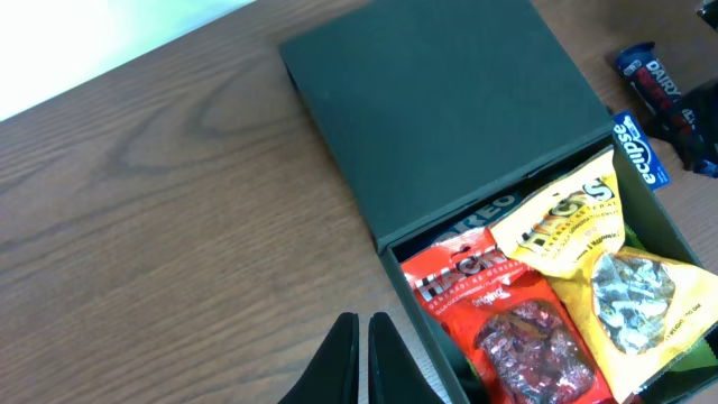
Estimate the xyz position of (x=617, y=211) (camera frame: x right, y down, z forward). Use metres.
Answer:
(0.196, 0.007, 0.277)

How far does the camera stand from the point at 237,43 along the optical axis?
0.378 metres

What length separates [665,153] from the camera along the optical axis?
0.352 metres

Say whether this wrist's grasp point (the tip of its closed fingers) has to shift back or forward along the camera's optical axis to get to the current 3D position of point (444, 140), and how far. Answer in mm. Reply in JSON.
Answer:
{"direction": "forward", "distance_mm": 174}

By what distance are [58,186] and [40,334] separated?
0.137 metres

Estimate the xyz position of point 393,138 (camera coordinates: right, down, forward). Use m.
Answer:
(0.023, -0.047, 0.270)

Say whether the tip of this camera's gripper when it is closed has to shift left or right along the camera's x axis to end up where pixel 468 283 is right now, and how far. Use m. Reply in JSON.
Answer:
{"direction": "right", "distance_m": 0.082}

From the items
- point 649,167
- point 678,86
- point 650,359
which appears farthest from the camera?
point 678,86

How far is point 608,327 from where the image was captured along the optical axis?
0.824 feet

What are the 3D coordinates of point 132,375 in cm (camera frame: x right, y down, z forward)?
(-20.1, 15.2, 31.7)

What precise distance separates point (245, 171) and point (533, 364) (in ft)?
0.955

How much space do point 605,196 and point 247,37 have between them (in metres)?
0.365

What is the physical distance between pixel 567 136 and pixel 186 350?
360mm

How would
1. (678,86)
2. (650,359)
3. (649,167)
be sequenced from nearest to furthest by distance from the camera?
1. (650,359)
2. (649,167)
3. (678,86)

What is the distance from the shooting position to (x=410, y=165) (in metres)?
0.265

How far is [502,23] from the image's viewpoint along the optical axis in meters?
0.289

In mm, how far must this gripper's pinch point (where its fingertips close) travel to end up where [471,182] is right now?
191

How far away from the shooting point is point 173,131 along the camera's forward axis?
0.360 metres

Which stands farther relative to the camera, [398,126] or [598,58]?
[598,58]

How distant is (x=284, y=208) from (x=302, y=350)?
0.129 meters

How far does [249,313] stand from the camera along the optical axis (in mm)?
326

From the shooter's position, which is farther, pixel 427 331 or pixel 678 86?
pixel 678 86

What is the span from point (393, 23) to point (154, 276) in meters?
0.305

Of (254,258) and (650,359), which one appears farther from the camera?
(254,258)

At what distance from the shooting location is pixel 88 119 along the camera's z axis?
36.3 centimetres

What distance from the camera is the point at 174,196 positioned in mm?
347

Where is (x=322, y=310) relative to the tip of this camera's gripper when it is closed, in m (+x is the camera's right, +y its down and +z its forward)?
(-0.034, 0.063, 0.231)
